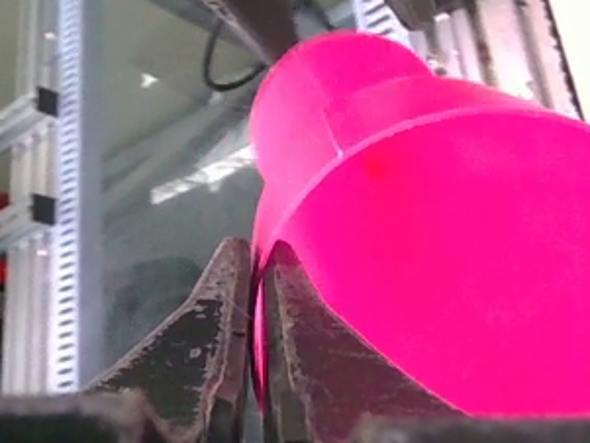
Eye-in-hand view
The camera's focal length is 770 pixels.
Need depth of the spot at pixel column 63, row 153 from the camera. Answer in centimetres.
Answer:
76.1 centimetres
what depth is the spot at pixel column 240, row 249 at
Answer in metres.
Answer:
0.136 metres
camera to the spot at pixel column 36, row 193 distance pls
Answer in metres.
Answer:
0.779 metres
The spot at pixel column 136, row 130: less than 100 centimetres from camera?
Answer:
Yes
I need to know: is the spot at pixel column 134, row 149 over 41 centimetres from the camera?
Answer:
Yes
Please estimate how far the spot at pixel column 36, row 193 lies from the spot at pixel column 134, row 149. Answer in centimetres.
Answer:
14.9 centimetres
